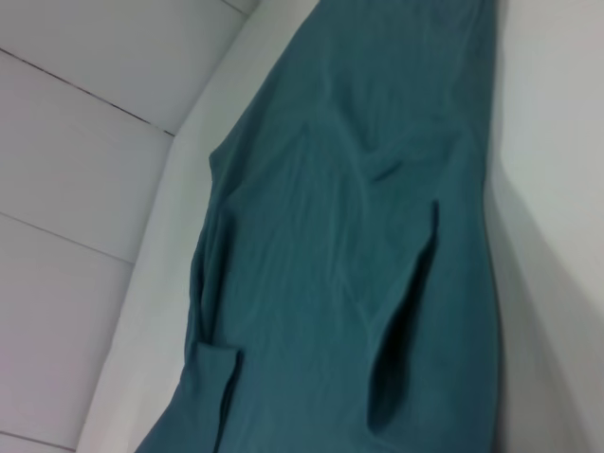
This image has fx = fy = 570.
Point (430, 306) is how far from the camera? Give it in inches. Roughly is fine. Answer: 12 inches.
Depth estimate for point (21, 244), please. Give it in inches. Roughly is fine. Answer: 44 inches.
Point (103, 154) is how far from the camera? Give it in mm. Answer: 1326 millimetres.
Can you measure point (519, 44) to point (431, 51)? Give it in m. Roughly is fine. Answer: 0.09 metres.
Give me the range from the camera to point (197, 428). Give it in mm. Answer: 512 millimetres.
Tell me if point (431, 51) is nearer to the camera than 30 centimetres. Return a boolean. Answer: False
